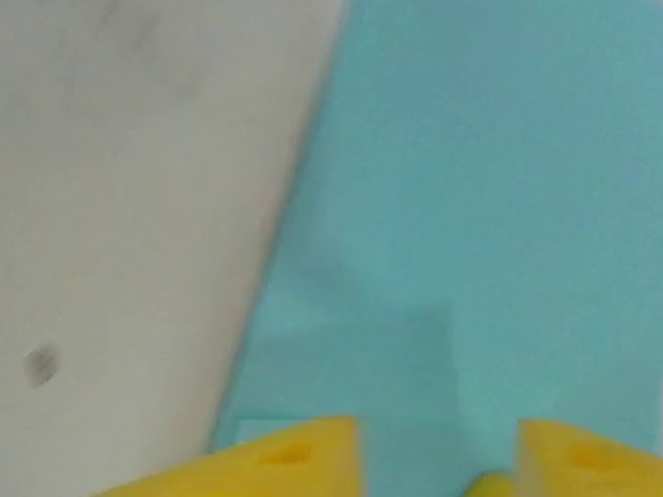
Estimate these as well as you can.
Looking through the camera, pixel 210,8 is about 10.1 cm away.
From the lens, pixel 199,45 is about 10.2 cm away.
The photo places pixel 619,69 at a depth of 16.7 cm.
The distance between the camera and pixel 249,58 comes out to 10.8 cm.
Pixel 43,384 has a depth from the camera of 10.1 cm.
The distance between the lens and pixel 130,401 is 11.1 cm.
